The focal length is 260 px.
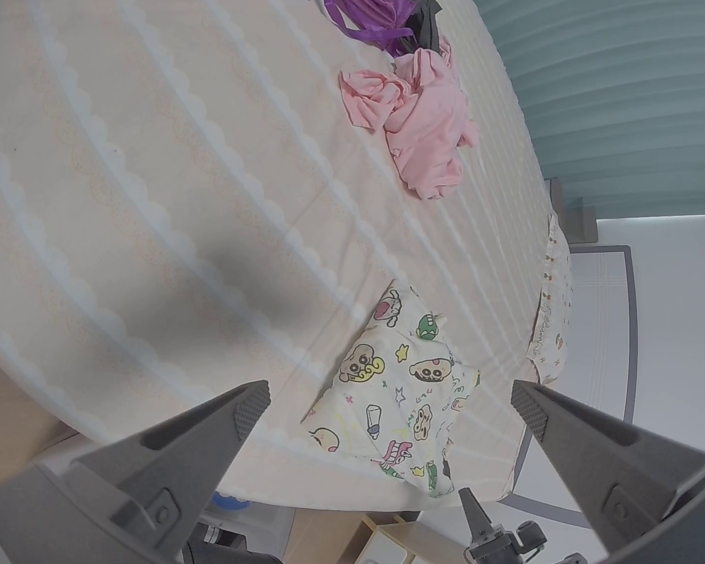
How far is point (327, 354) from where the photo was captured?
27.1cm

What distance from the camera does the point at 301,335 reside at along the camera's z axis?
25.2 cm

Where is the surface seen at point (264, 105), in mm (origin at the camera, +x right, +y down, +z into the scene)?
(-91, -168, 212)

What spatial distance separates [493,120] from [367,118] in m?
0.562

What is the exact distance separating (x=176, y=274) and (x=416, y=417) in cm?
31.4

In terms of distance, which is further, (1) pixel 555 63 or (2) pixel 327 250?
(1) pixel 555 63

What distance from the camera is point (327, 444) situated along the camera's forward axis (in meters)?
0.230

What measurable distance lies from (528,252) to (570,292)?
581 millimetres

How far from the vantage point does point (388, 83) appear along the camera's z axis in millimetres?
271

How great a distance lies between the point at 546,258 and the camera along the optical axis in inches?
37.69

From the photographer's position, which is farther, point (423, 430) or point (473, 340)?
point (473, 340)

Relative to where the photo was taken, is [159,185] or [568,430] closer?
[568,430]

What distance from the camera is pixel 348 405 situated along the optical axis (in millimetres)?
239

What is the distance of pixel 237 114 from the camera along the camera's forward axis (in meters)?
0.199

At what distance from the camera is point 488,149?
1.806 ft

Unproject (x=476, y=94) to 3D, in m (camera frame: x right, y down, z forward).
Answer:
(0.315, -0.499, 0.522)

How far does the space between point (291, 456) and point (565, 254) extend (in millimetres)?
1328

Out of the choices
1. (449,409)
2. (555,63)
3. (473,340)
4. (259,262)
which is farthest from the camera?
(555,63)

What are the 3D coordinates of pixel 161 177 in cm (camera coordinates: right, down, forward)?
(-15.2, -7.7, 16.8)

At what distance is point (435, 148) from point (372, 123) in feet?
0.286

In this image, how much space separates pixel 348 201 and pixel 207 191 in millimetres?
148

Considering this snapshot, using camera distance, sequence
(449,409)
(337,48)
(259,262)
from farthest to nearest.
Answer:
(449,409) > (337,48) > (259,262)

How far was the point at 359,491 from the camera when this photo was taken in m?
0.302
